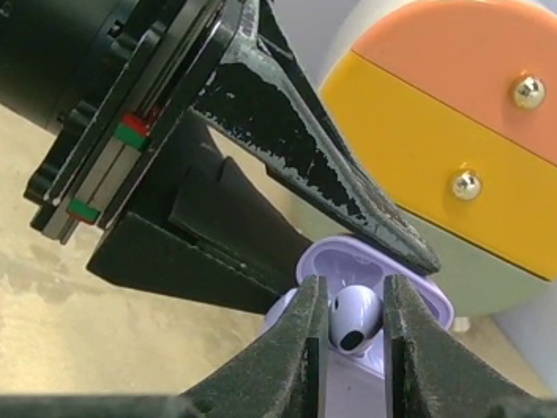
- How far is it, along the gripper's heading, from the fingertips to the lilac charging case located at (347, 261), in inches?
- About 0.5 in, forward only.
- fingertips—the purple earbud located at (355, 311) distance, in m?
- 0.009 m.
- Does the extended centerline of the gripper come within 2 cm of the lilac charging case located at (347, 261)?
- yes
